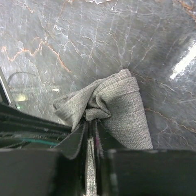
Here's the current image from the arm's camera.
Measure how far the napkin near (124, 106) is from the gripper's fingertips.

4.1cm.

